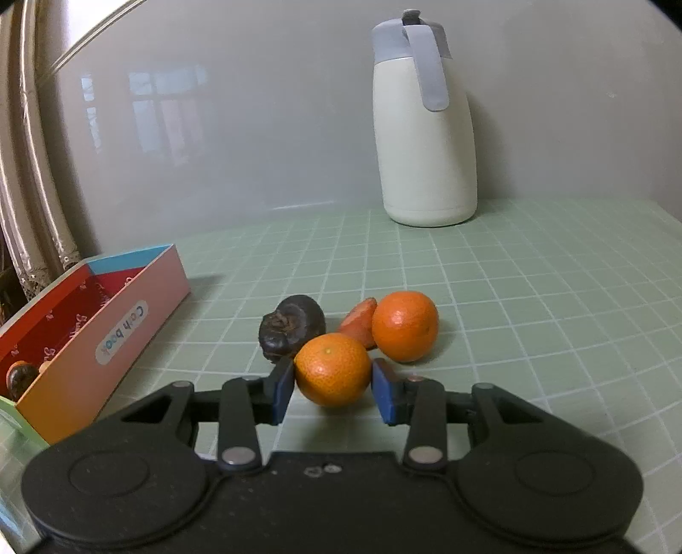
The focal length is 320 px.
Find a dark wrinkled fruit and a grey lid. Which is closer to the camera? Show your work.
Dark wrinkled fruit: at (293, 333), depth: about 20.2 cm
Grey lid: at (393, 42), depth: about 27.8 cm
Compare the depths: 20.2 < 27.8
Answer: dark wrinkled fruit
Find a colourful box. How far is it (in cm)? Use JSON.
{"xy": [122, 324], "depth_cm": 22.2}
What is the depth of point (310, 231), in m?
0.44
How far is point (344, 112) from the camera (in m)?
0.44
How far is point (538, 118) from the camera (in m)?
0.38
